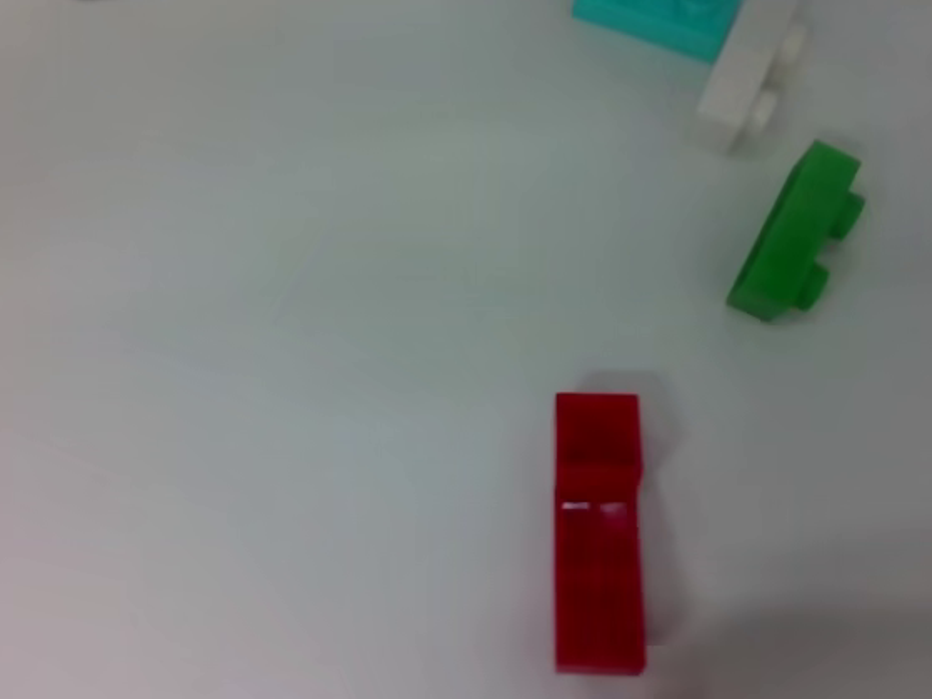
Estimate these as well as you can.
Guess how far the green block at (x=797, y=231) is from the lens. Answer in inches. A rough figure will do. 7 in
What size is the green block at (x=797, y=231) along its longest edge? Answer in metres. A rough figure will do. 0.03 m
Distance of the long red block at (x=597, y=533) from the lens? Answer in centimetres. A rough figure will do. 18 cm
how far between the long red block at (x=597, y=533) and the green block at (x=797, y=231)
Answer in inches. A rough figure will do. 3 in
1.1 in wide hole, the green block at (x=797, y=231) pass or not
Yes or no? yes
